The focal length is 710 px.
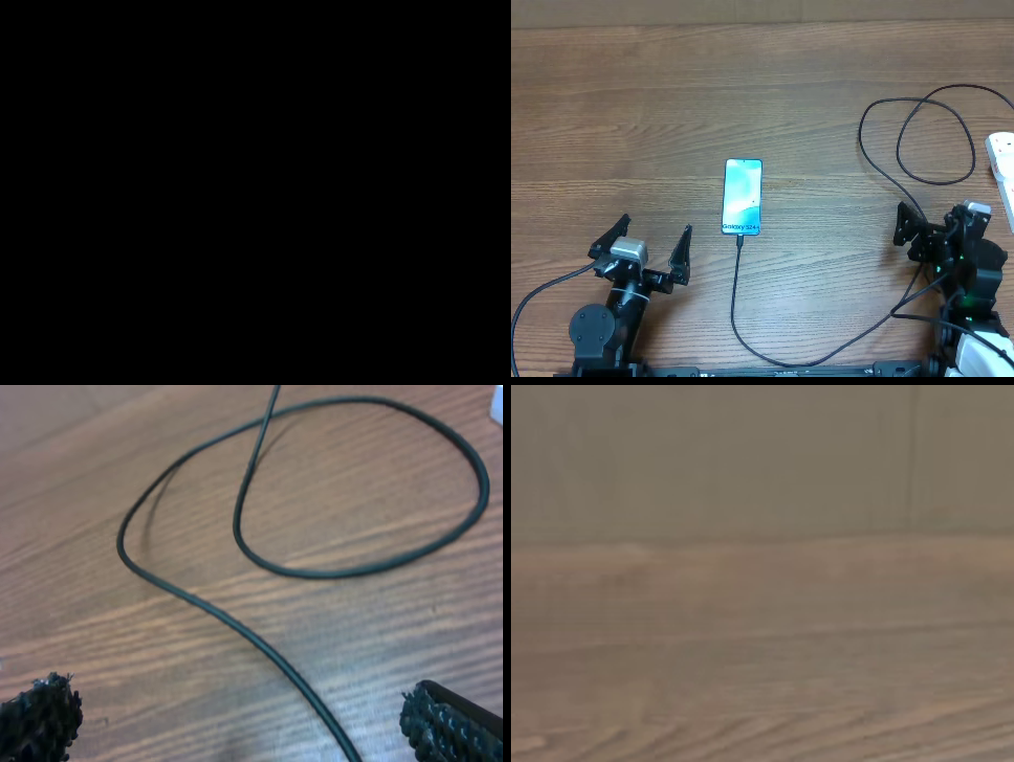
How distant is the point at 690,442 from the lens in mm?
605

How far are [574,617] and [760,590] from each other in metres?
0.127

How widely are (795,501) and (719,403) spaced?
0.327ft

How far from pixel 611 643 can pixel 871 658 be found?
0.551ft

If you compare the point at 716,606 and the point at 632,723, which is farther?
the point at 716,606

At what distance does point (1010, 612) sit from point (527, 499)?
39.0 centimetres

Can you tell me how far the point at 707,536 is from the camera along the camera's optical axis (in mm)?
637

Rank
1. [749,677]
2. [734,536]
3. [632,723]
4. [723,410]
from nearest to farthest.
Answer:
[632,723]
[749,677]
[723,410]
[734,536]

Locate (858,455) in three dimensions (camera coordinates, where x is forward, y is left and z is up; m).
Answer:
(0.610, -0.082, 0.100)

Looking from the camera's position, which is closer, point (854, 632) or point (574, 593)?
point (854, 632)

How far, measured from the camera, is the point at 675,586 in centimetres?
56.0

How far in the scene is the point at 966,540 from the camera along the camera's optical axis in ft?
2.032

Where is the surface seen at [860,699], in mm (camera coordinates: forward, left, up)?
(414, -57, -74)

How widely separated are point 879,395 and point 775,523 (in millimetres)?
141

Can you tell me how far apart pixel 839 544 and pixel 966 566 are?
4.53 inches

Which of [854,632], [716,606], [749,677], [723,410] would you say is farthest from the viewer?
[723,410]

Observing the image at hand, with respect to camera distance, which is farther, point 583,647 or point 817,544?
point 817,544

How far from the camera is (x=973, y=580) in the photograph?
21.69 inches

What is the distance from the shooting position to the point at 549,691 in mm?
446

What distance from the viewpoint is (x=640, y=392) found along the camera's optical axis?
590mm

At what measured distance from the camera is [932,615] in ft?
1.647

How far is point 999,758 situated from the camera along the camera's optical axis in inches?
14.06

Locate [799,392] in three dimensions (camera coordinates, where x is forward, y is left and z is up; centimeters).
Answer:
(59.0, -3.2, 14.5)
